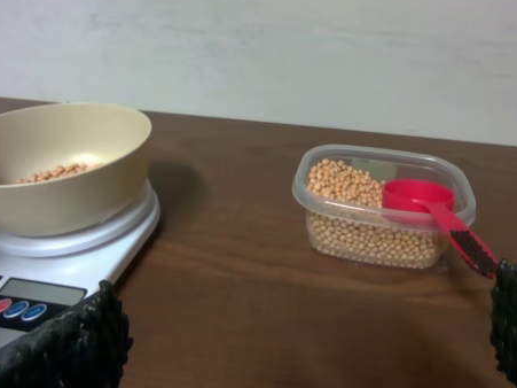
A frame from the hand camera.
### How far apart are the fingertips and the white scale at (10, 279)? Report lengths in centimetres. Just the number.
29.6

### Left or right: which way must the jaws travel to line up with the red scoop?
right

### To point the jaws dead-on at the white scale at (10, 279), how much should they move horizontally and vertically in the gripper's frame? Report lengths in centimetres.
left 22.3 / down 11.8

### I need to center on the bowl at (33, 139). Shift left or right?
left

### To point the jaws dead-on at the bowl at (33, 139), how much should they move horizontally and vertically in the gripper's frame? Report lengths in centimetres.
left 27.1 / down 4.8

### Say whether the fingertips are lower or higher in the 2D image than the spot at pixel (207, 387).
higher

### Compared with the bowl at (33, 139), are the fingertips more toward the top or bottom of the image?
bottom

